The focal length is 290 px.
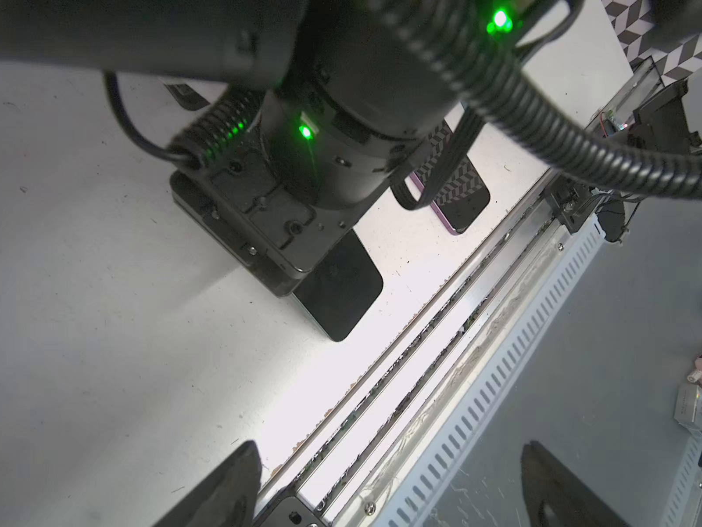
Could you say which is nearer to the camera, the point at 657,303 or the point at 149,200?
the point at 149,200

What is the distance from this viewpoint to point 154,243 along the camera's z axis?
0.747ft

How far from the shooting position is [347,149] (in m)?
0.10

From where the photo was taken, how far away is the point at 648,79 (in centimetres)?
48.3

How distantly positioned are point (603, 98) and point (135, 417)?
66.8 cm

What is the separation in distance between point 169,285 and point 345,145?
0.19m

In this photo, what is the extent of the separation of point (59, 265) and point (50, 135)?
3.11 inches

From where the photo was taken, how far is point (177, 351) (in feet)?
0.72

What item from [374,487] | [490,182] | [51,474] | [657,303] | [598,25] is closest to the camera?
[51,474]

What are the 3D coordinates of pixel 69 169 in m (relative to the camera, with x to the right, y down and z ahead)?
(-0.180, -0.055, 0.222)

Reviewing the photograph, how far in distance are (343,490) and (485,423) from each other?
156mm

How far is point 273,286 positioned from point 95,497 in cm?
18.3

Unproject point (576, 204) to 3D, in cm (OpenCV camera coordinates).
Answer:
(29.8, -7.3, 36.2)

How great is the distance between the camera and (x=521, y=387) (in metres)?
0.30

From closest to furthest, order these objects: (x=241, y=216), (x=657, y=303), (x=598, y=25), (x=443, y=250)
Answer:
(x=241, y=216), (x=443, y=250), (x=657, y=303), (x=598, y=25)

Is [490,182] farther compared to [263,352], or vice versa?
[490,182]

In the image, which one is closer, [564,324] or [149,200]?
[149,200]

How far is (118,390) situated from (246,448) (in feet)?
0.57

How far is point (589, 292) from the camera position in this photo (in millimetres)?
361

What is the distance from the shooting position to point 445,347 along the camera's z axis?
0.29 m

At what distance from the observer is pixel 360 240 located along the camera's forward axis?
275 mm

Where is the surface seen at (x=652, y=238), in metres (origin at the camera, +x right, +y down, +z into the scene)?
(0.486, -0.040, 0.424)

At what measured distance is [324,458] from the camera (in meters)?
0.24
